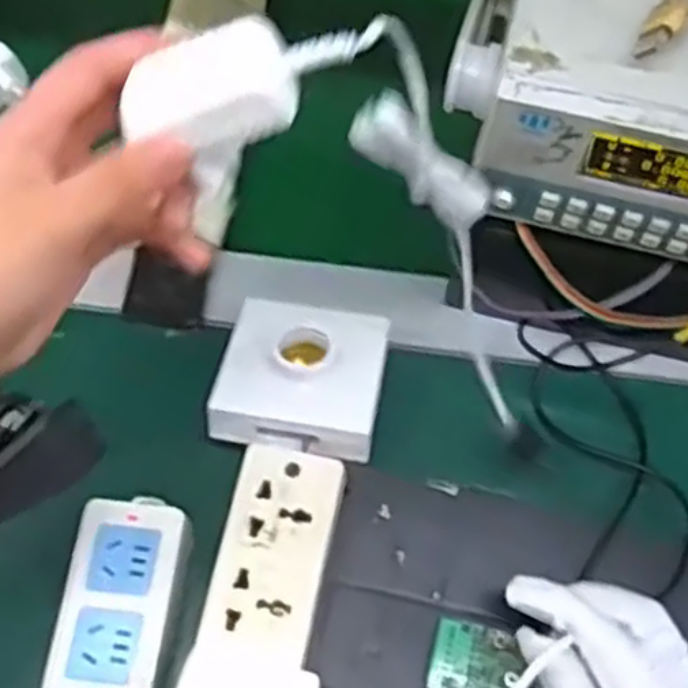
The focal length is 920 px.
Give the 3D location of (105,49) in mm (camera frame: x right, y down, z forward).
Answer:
(-86, -106, 326)

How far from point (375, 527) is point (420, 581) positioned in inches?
1.41

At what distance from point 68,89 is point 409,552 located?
29.2 cm

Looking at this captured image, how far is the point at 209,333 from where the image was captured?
563 mm

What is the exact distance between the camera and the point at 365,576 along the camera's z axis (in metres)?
0.487

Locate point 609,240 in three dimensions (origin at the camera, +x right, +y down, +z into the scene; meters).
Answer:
(0.130, -0.051, 0.445)

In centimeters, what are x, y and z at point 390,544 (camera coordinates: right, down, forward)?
(2.5, 10.6, 49.3)

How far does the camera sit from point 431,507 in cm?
49.6

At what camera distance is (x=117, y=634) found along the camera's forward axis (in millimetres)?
465

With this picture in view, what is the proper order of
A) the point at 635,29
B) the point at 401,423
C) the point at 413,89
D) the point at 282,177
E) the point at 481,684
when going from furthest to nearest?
the point at 282,177, the point at 401,423, the point at 481,684, the point at 635,29, the point at 413,89

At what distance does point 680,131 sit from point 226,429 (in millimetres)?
275

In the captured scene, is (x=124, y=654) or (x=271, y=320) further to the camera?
(x=271, y=320)

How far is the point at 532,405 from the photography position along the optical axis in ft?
1.808

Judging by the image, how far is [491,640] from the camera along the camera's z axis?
0.466 metres

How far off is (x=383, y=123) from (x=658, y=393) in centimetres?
50.8

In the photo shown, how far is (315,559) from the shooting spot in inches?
18.03

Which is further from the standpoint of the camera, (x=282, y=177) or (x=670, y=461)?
(x=670, y=461)

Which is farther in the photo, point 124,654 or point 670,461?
point 670,461

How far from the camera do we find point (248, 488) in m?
0.471

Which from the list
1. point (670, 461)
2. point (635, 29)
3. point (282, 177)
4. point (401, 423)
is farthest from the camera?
point (670, 461)

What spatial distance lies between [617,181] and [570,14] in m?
0.077

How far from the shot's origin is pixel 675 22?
374mm

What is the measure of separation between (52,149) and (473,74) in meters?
0.201
